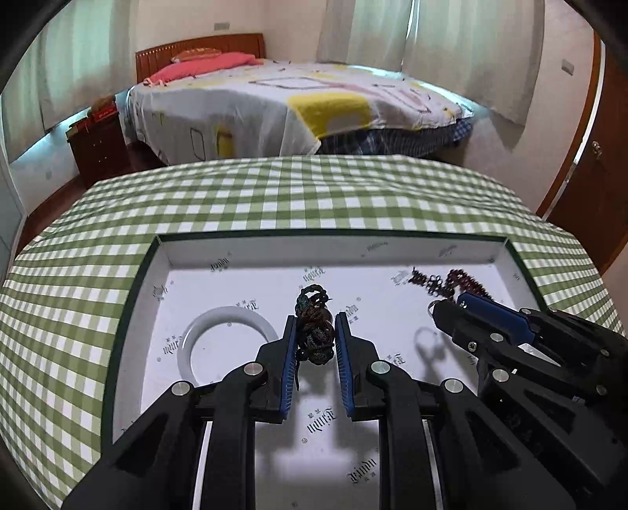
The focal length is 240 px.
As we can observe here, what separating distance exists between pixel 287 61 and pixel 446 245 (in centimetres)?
249.7

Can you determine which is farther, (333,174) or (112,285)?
(333,174)

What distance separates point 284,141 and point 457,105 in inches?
51.81

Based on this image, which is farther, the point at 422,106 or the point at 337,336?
the point at 422,106

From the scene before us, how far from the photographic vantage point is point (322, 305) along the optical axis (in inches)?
5.16

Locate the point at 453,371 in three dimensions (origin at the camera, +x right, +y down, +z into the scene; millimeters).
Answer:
(97, 78, 140)

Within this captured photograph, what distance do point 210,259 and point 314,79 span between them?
717 millimetres

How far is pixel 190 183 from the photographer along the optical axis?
0.876 feet

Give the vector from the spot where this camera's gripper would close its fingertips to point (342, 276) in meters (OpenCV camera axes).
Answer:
(0.020, -0.024, 0.058)

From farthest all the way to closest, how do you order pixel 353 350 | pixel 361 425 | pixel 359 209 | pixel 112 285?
pixel 359 209
pixel 112 285
pixel 361 425
pixel 353 350

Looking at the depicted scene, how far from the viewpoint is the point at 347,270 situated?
7.57 inches

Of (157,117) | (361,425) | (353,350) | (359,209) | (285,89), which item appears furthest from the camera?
(157,117)

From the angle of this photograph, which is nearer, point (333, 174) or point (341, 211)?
point (341, 211)

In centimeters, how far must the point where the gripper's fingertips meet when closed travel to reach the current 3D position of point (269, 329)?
3.7

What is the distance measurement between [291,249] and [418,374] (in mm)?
129

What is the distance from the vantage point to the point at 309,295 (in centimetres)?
15.2

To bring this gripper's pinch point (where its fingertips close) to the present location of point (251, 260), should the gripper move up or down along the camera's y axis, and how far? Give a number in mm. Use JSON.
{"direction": "up", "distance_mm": 36}

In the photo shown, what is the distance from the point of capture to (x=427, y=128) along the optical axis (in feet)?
2.436

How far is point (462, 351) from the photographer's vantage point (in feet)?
0.494

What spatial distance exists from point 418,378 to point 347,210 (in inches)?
6.71

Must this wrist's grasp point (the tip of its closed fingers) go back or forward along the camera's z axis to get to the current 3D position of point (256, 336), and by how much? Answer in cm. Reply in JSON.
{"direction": "forward", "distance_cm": 2.0}

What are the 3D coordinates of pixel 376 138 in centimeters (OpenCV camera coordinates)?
(14.4, -30.3, 51.9)

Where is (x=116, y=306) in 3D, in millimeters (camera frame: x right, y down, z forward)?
(-172, 38, 150)

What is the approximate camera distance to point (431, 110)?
78.8 centimetres

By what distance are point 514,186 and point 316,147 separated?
5.148ft

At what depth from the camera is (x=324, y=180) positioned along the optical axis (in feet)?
0.988

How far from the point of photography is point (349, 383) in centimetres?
7.4
